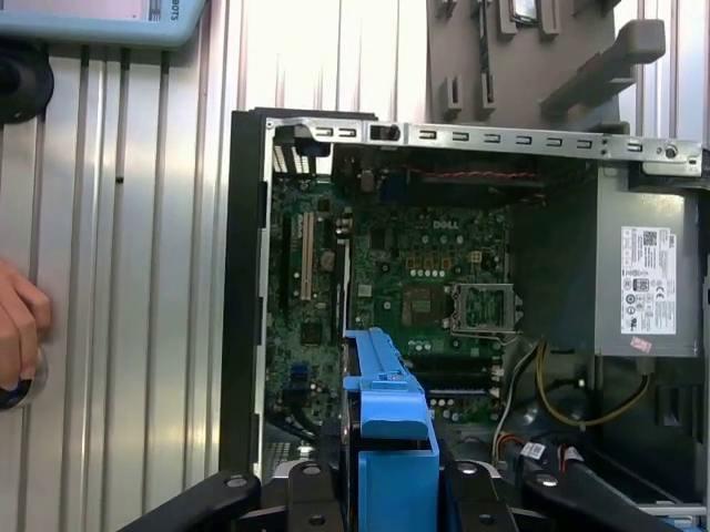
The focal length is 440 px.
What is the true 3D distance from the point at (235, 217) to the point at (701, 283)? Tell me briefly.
Straight-line distance, the point at (235, 217) to the point at (701, 283): 13.1 in.
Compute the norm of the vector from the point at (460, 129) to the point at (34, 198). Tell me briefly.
Straight-line distance, the point at (460, 129) to the point at (34, 198): 16.7 in.
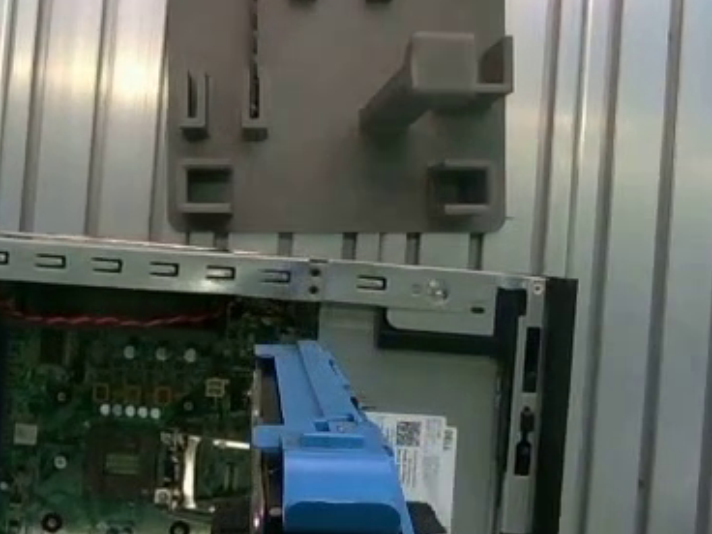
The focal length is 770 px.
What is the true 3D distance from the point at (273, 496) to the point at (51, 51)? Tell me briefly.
Straight-line distance, the point at (273, 496) to the point at (51, 51): 16.0 in.
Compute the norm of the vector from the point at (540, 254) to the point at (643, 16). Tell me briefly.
Straight-line distance, the point at (540, 254) to the point at (643, 16): 6.6 in.
